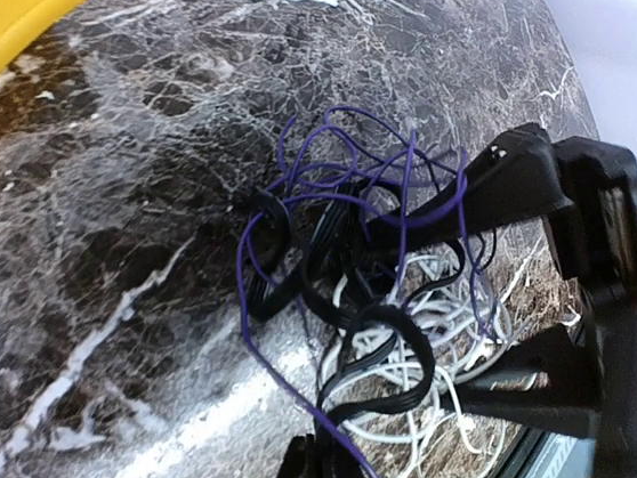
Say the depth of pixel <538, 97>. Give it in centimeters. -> approx. 32.8 centimeters
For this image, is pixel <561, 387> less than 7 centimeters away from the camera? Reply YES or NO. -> NO
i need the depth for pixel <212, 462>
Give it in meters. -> approx. 0.132 meters
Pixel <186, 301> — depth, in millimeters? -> approx. 135 millimeters
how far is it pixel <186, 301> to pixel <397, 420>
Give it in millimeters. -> approx. 125 millimeters
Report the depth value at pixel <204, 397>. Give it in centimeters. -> approx. 13.5 centimeters
